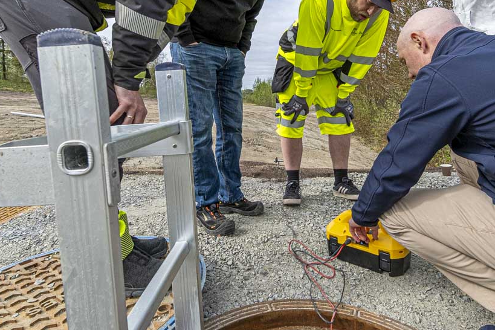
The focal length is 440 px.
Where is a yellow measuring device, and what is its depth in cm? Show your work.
Position in the image: (367, 251)
Edge pixels: (325, 230), (409, 266)
Apparent span = sqrt((409 - 325)^2 + (266 - 230)^2) = 91 px
Actual span ≈ 26.3 cm
Distance from the camera = focal length * actual span / apparent span = 440 * 26.3 / 91 = 127.2 cm
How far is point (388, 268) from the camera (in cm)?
125.0
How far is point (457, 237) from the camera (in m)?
1.041
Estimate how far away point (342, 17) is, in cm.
181.8
